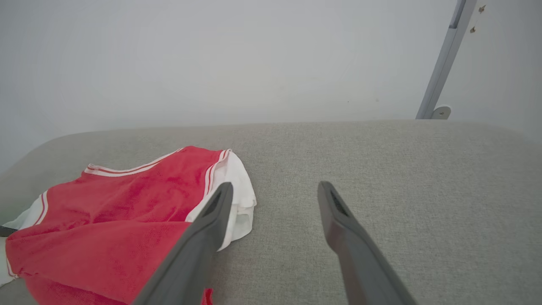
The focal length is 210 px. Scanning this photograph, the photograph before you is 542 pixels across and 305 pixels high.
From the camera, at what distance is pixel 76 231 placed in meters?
0.220

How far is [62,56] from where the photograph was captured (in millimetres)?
526

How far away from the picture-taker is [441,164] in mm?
278

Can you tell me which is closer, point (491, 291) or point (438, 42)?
point (491, 291)

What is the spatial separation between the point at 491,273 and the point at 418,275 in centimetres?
6.5

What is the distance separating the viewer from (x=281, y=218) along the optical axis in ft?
0.815

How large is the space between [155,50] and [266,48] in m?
0.262

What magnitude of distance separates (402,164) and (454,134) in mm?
124

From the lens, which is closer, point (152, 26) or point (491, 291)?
point (491, 291)

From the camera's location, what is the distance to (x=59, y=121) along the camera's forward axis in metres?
0.710

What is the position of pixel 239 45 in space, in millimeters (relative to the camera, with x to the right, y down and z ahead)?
(-69, -231, 454)

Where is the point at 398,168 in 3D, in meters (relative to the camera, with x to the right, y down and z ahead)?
(0.170, 0.022, 0.279)

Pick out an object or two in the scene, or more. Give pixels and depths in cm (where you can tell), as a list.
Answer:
- slanted metal post (440, 63)
- pale wall (211, 55): 47.7 cm

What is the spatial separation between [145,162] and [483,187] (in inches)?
19.32

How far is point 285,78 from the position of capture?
49.1cm

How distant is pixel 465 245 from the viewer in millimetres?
202

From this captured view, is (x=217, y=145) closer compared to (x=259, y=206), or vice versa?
(x=259, y=206)

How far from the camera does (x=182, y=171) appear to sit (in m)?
0.305
